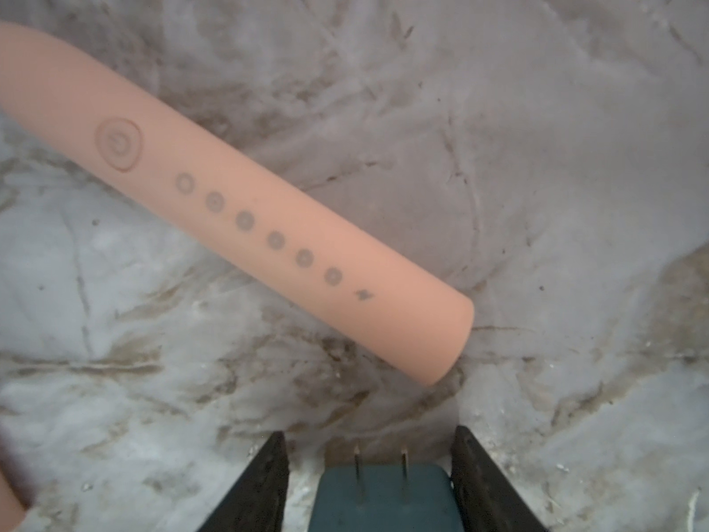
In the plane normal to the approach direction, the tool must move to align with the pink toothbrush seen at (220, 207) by 3.3 cm to the left and 7.1 cm up.
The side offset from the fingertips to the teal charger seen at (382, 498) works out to 0.5 cm to the right.
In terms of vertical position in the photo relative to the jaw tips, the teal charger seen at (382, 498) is further down.
